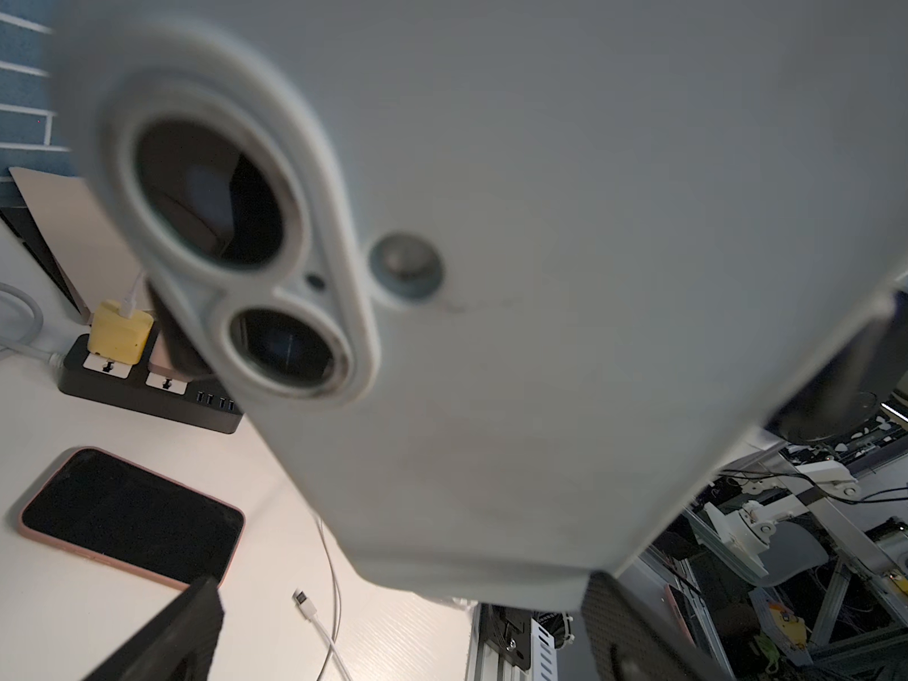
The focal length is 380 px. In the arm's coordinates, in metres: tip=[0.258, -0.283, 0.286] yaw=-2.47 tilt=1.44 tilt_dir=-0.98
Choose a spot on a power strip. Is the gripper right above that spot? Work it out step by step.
Power strip: at (152, 395)
Where the gripper would land: below the image
Offset right in the image ~ -0.122 m
Offset up in the image ~ 0.230 m
Image right, in the arm's axes = (cos(yaw), sin(yaw)) = (cos(-2.47), sin(-2.47)) = (-0.783, -0.622)
Image up, in the arm's axes = (-sin(yaw), cos(yaw)) = (0.622, -0.783)
Move = offset right * image right + offset up * image up = -0.122 * (-0.783, -0.622) + 0.230 * (0.622, -0.783) = (0.239, -0.104) m
New position = tip + move = (0.258, -0.283) + (0.239, -0.104) = (0.497, -0.387) m
Length of the move = sqrt(0.239**2 + (-0.104)**2) = 0.261 m
Lined up (within 0.02 m)? 0.261 >= 0.02, so no
